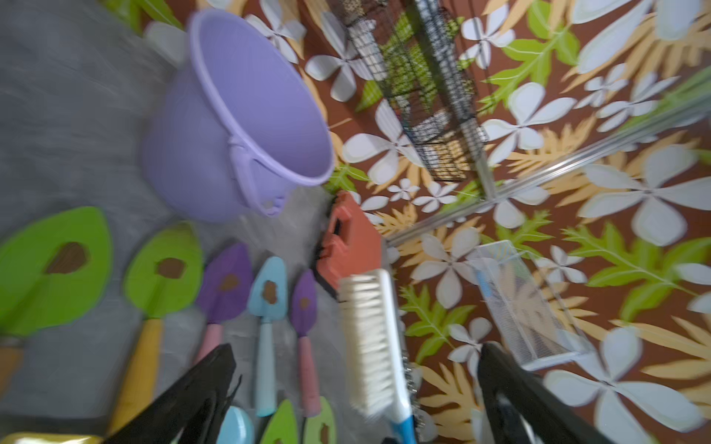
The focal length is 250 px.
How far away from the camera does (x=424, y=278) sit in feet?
2.848

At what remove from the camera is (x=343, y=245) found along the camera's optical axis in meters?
0.535

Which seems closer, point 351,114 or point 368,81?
point 368,81

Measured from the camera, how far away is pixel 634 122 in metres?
0.662

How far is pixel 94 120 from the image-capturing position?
290 millimetres

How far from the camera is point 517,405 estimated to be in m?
0.073

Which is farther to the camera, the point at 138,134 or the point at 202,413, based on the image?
the point at 138,134

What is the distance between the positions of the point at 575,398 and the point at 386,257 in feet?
1.813

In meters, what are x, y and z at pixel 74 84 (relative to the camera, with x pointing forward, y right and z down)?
(0.286, -0.322, -0.147)

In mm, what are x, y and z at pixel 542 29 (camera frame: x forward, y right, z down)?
(459, 348, -330)

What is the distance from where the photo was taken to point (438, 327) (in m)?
0.773

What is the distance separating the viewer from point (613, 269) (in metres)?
0.593

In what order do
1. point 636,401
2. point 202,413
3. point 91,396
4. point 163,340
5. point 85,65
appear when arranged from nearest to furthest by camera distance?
point 202,413
point 91,396
point 163,340
point 85,65
point 636,401

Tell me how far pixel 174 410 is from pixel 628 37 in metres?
0.823

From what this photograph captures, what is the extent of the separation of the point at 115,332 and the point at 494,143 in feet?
2.619

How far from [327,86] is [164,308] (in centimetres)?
44.4

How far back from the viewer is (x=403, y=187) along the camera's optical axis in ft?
2.535

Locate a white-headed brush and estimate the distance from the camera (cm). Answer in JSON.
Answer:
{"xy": [369, 337], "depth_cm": 15.8}

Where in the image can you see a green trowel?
(53, 269)
